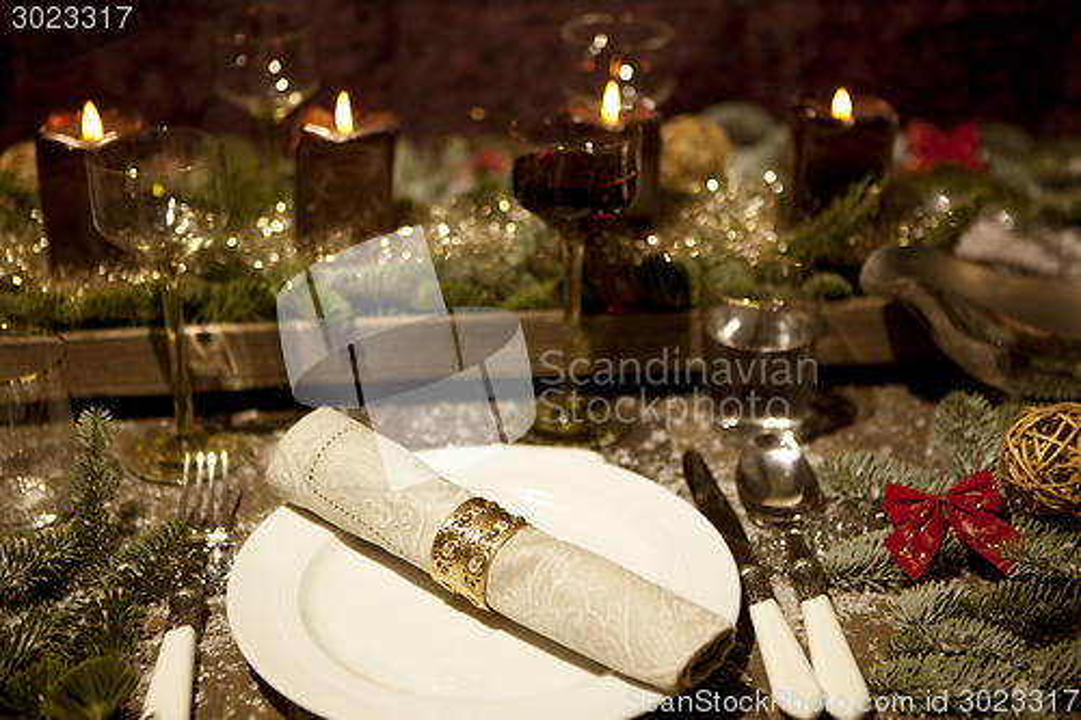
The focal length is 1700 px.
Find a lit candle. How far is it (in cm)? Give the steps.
Pixel: (72, 182)
Edge pixels: (70, 267), (87, 102)
Size in pixels = √((87 − 70)² + (267 − 102)²) = 166 px
Actual size ≈ 10.3 cm
Distance = focal length × actual size ÷ size in pixels = 1700 × 10.3 ÷ 166 = 105.5 cm
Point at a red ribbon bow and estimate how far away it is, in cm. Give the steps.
Pixel: (961, 517)
Edge pixels: (893, 524), (1019, 532)
Size in pixels = √((1019 − 893)² + (532 − 524)²) = 126 px
Actual size ≈ 6.7 cm
Distance = focal length × actual size ÷ size in pixels = 1700 × 6.7 ÷ 126 = 90.4 cm
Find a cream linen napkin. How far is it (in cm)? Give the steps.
Pixel: (519, 569)
Edge pixels: (282, 444), (718, 664)
Size in pixels = √((718 − 282)² + (664 − 444)²) = 488 px
Actual size ≈ 23.4 cm
Distance = focal length × actual size ÷ size in pixels = 1700 × 23.4 ÷ 488 = 81.5 cm
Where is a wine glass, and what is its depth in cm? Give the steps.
Pixel: (165, 232)
Edge pixels: (152, 128), (178, 478)
Size in pixels = √((178 − 152)² + (478 − 128)²) = 351 px
Actual size ≈ 19.7 cm
Distance = focal length × actual size ÷ size in pixels = 1700 × 19.7 ÷ 351 = 95.4 cm
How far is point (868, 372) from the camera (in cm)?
112.5
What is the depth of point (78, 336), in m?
1.04
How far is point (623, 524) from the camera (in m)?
0.91
